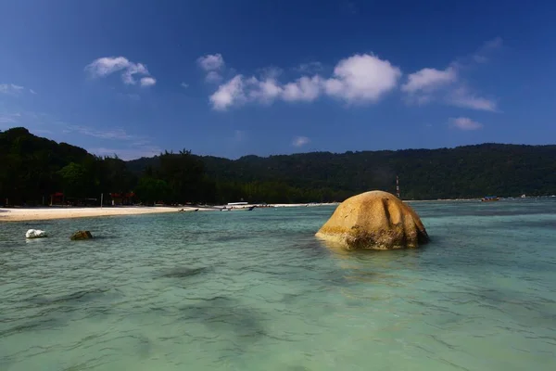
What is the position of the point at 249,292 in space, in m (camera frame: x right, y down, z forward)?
(-0.73, 2.78, 9.06)

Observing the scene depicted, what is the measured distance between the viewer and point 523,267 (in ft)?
39.3

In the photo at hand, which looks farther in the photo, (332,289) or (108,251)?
(108,251)

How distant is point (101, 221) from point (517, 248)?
40.8 meters

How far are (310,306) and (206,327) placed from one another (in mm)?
2409

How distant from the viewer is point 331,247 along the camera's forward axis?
16609 mm

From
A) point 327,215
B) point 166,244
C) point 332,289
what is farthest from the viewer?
point 327,215

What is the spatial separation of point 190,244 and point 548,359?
17.2 metres

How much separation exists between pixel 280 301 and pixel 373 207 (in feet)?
32.3

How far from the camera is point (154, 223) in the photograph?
130 ft

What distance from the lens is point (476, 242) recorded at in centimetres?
1923

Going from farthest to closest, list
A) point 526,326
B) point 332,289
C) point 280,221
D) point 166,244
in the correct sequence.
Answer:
point 280,221 > point 166,244 > point 332,289 > point 526,326

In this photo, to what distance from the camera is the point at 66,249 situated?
57.2ft

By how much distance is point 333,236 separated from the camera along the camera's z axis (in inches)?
723

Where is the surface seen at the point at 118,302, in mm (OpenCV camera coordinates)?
(-3770, 2765, 8227)

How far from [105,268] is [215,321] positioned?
7324mm

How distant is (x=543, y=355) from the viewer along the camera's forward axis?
530cm

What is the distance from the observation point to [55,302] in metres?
8.27

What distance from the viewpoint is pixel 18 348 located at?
5758 millimetres

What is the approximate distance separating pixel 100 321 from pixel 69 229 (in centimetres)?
2664

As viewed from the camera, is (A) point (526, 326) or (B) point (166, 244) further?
(B) point (166, 244)

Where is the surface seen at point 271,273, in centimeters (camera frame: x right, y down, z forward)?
(-20, 285, 1134)

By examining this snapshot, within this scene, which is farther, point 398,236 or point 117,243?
point 117,243
